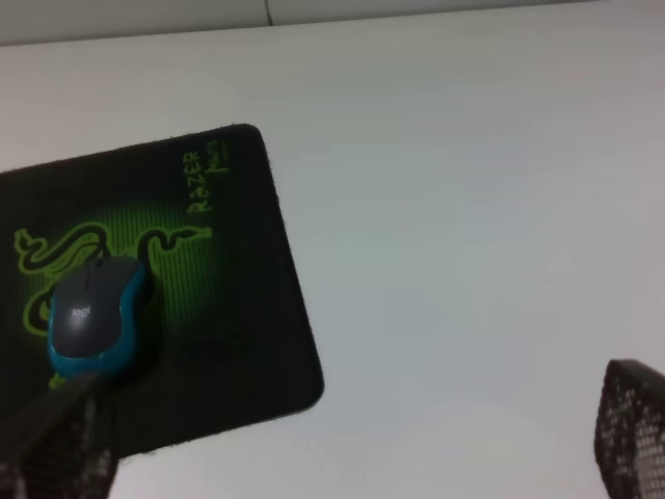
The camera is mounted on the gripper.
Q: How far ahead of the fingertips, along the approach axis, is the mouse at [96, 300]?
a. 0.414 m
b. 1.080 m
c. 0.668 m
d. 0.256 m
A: d.
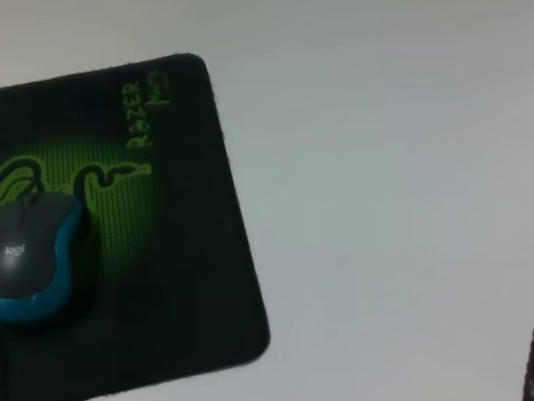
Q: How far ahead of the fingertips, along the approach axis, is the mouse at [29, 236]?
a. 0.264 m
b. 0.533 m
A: a.
